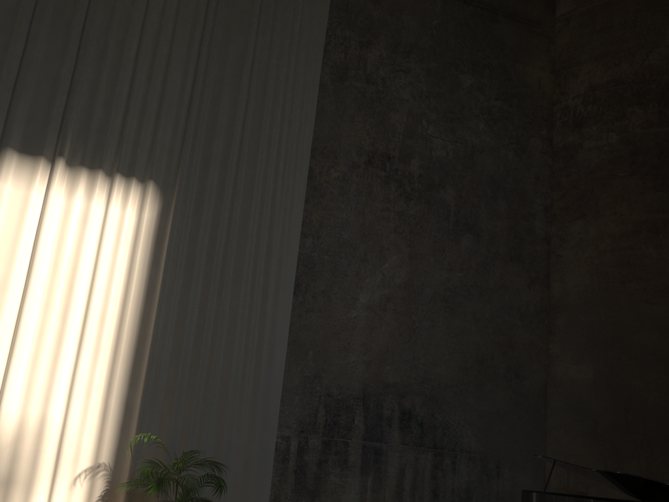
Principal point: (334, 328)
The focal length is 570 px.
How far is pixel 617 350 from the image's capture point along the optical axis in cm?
792

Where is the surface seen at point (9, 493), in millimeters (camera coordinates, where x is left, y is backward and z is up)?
(3382, -5973, -1711)

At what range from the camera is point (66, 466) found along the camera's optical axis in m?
6.17

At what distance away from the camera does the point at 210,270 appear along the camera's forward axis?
702 cm

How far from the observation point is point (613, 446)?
7.65 meters

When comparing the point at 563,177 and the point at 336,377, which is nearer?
the point at 336,377

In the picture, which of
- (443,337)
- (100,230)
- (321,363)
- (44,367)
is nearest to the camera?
(44,367)

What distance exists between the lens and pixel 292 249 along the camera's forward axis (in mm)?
7426

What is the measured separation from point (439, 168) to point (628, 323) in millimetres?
3448

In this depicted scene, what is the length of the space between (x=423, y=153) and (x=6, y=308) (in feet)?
19.3

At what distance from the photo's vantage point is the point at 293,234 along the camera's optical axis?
7.47 meters

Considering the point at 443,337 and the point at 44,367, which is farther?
the point at 443,337

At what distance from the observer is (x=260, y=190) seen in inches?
293

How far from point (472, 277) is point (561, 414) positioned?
7.61 feet

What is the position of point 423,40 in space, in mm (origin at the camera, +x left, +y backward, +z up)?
(-1362, -8836, 4428)

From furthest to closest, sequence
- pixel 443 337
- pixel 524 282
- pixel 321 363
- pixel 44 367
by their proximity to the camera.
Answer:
pixel 524 282
pixel 443 337
pixel 321 363
pixel 44 367

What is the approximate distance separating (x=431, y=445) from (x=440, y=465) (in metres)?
0.29

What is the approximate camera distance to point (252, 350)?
7.02 m

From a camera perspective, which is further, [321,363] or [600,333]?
[600,333]

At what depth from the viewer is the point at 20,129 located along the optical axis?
6.66 metres

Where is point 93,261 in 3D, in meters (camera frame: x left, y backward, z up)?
(2.82, -6.70, 0.78)

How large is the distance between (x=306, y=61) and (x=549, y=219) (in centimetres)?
436

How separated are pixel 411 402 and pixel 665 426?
3308 mm
